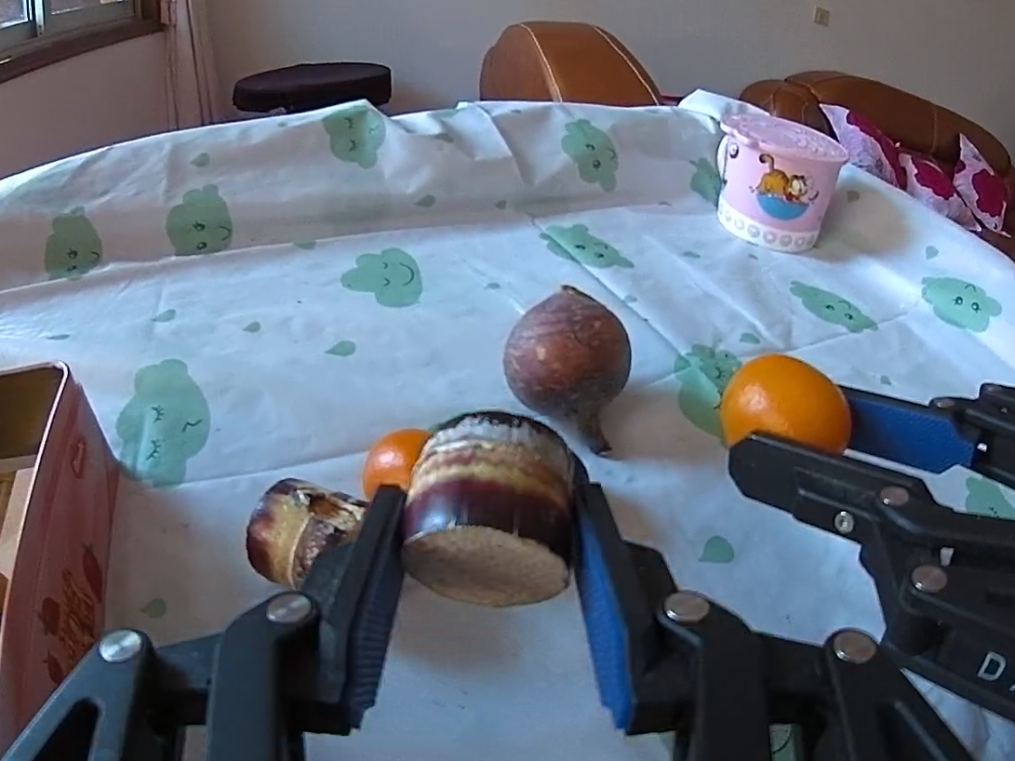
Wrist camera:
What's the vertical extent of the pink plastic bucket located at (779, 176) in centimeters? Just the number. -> 7.9
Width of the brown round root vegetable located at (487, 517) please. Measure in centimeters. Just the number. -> 3.2
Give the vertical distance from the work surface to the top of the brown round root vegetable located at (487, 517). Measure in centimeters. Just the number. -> 7.3
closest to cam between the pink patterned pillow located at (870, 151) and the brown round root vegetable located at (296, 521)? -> brown round root vegetable
